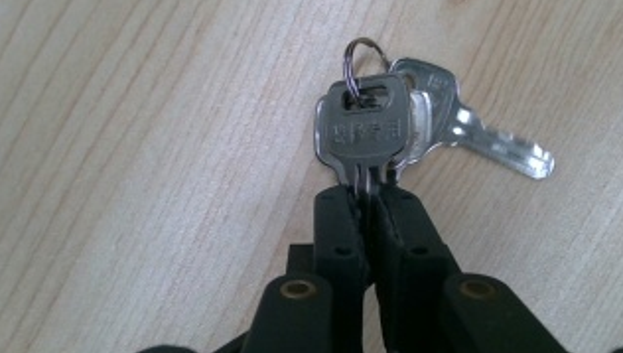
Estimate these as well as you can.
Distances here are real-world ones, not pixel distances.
The Euclidean distance from point (523, 70) to point (263, 93) measures seven centimetres.
Point (365, 101) lies at roughly nine centimetres from the camera.
The direct distance between point (115, 310) and point (572, 350) works out to thirteen centimetres.
Point (424, 133) and point (278, 48) sit about five centimetres from each other.
The camera is separated from point (115, 310) by twelve centimetres.
Relative to the camera, point (424, 133) sits at a depth of eleven centimetres.
From the lens, point (523, 70) is about twelve centimetres away.
